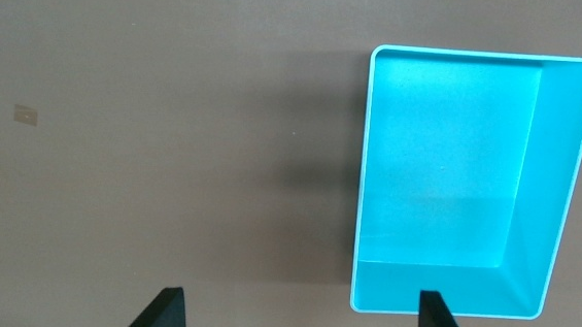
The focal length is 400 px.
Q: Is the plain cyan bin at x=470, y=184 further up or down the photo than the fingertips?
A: up
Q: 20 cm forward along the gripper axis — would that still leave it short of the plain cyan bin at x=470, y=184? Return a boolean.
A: true
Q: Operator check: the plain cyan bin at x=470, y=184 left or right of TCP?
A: right
